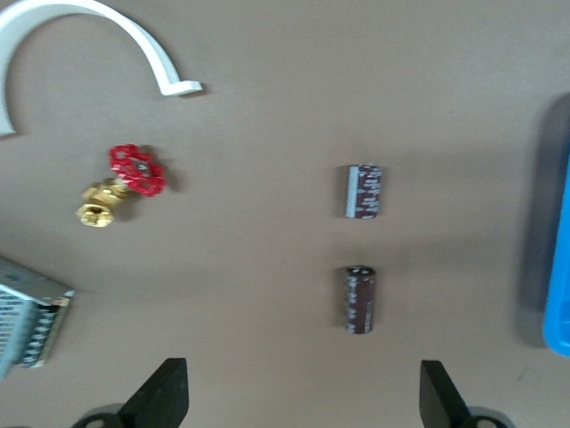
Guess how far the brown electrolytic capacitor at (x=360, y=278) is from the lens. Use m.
0.372 metres
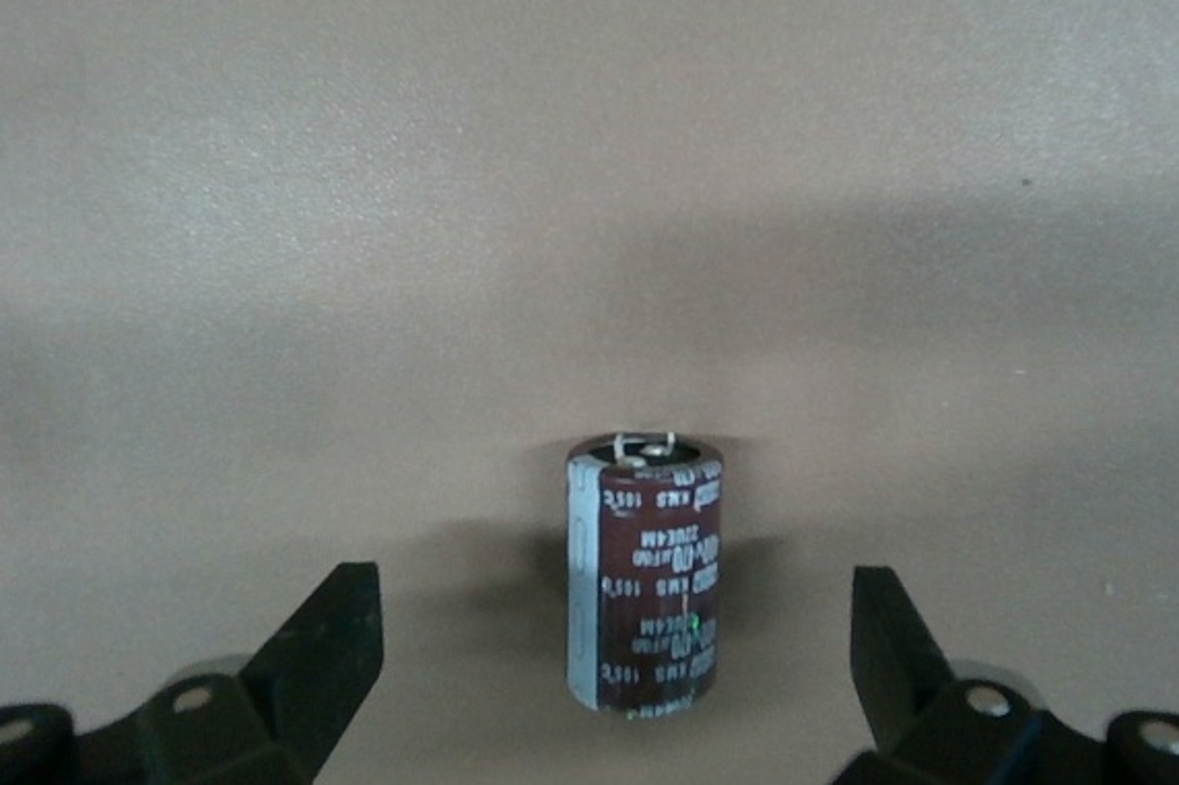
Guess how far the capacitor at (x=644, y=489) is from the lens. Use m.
0.141 metres
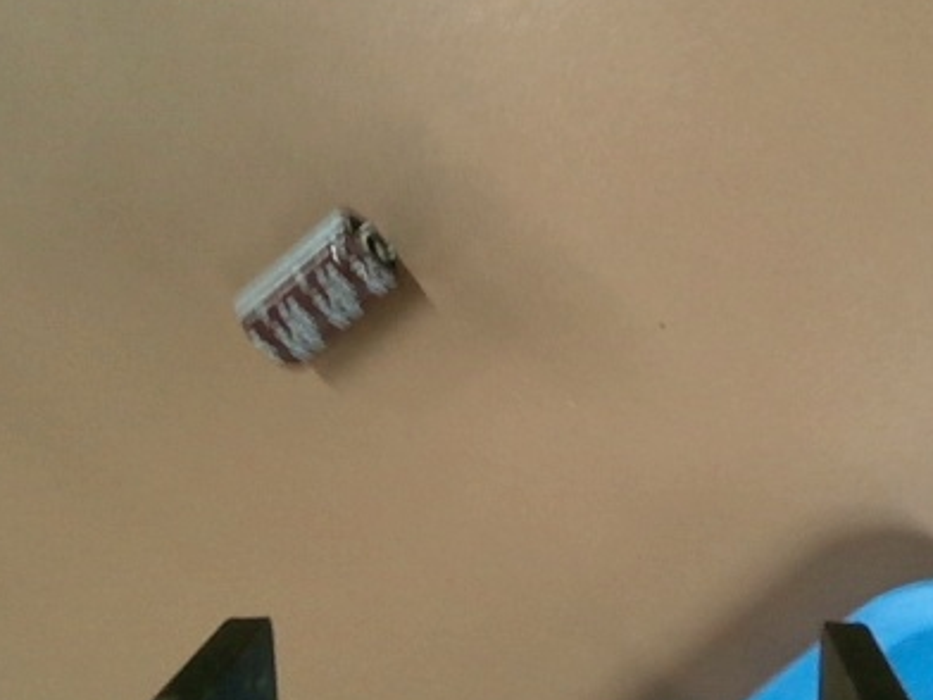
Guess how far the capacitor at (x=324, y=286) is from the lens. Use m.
0.281 metres
